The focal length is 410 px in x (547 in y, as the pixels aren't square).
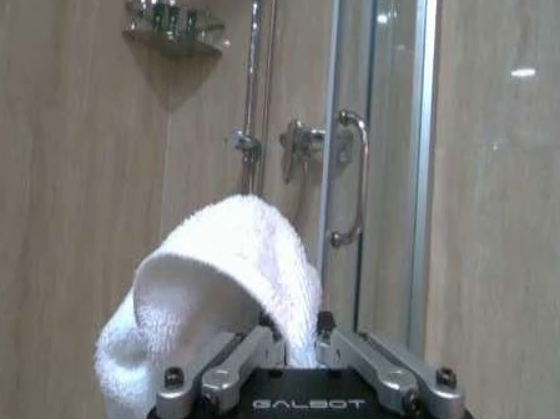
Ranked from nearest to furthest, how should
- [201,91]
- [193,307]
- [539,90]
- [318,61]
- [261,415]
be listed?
[261,415]
[193,307]
[539,90]
[318,61]
[201,91]

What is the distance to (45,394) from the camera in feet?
3.37

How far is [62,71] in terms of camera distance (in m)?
1.00

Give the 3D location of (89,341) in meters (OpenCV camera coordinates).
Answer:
(-0.528, 0.272, 1.124)

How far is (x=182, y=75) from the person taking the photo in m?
1.28

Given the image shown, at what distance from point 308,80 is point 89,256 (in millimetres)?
694

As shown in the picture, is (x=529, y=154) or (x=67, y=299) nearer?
(x=529, y=154)

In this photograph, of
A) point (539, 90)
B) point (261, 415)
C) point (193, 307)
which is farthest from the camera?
point (539, 90)

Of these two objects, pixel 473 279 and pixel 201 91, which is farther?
pixel 201 91

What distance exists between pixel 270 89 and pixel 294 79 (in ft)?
0.25

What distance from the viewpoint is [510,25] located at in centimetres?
84.0

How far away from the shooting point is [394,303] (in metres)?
0.92

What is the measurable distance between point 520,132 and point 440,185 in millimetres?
171

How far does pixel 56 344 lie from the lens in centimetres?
104.4

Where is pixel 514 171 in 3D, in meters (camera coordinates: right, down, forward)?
(0.476, -0.059, 0.831)

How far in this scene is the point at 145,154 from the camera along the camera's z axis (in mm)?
1243

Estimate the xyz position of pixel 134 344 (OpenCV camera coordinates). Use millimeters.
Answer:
(-66, 46, 184)

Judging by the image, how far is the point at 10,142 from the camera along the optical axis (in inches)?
36.02

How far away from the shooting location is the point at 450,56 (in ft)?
2.94

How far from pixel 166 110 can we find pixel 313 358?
3.982ft

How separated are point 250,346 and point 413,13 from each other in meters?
0.92

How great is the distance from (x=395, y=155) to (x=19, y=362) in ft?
3.17

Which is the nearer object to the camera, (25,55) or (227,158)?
(25,55)
